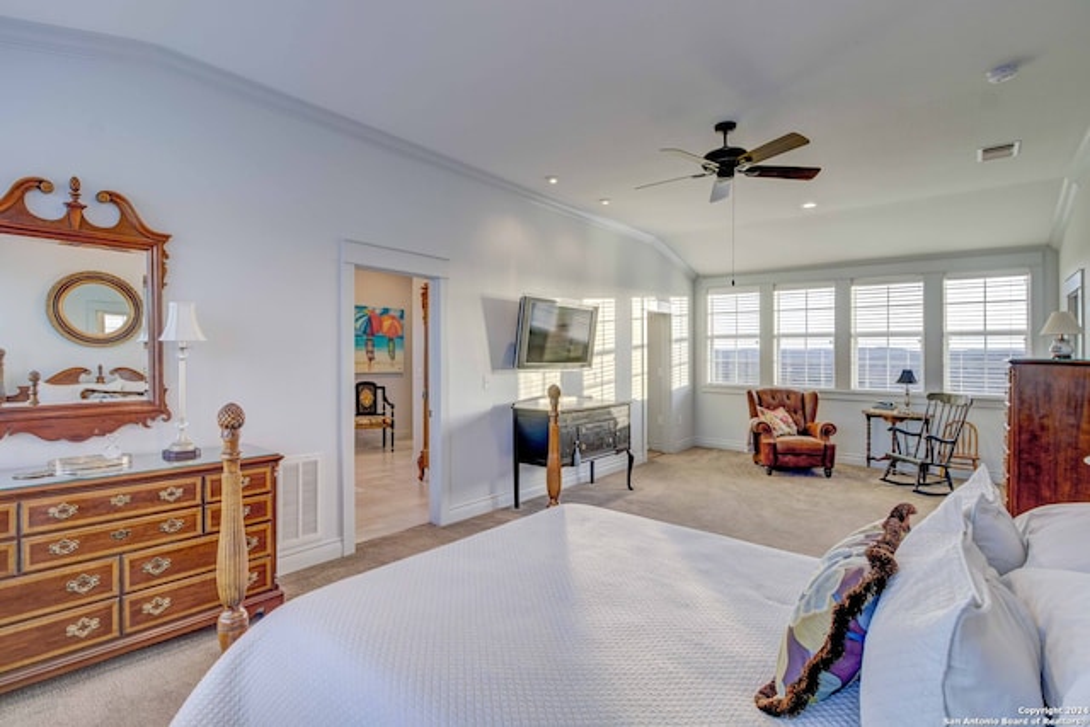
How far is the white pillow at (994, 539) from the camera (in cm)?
145.0
